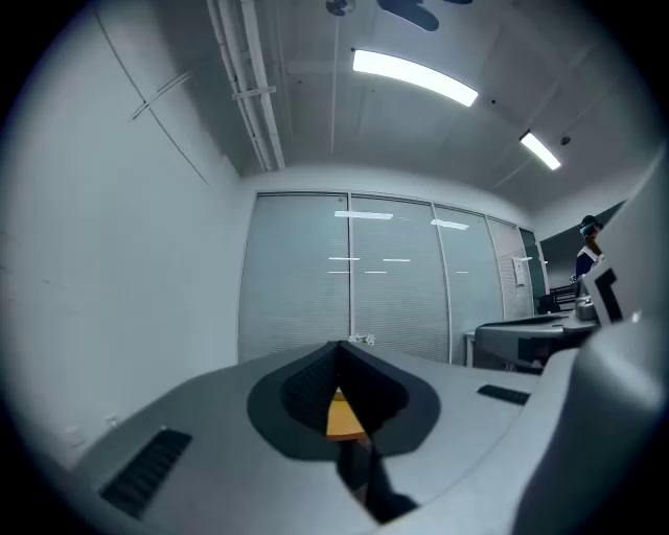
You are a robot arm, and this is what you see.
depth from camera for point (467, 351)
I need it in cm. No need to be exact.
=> 133 centimetres or so.
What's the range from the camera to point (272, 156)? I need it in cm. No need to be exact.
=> Close to 147 centimetres.
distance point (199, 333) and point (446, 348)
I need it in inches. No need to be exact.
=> I'd say 90 inches.
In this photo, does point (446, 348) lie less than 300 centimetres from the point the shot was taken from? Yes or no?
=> yes
